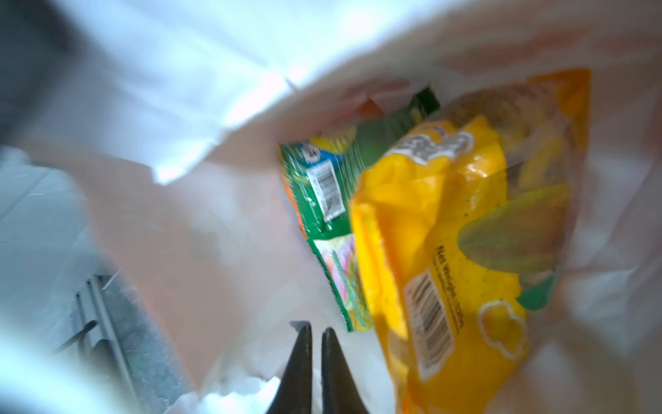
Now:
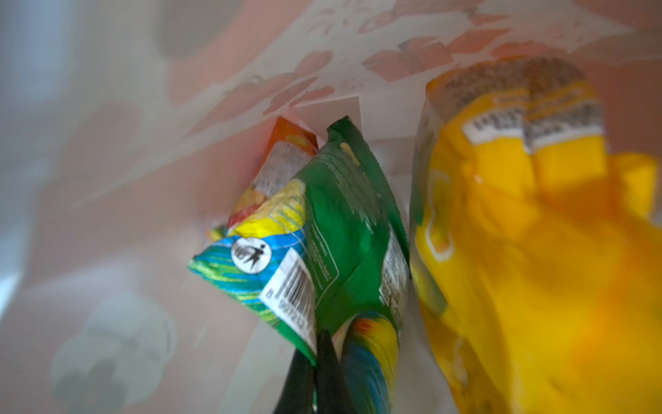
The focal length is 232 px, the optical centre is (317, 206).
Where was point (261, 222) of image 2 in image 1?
[322, 141]
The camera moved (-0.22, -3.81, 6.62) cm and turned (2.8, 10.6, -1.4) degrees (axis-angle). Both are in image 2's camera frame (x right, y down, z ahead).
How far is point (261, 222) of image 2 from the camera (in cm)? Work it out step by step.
Match in image 1: (322, 141)
Lens distortion: small
Corrected for the turn = (322, 141) rotated by (-2.8, -10.6, 1.4) degrees = (280, 152)
Shift in y = 152 - 222 = -70 px
Pixels from centre = 152 - 206 = -54 px
Depth = (focal length * move down - pixels from centre * move ahead) / shift = (232 * (-3.81) - (-54) * 6.62) / (-70) = (-883.92 - (-357.48)) / (-70) = -526.44 / (-70) = 7.5 cm
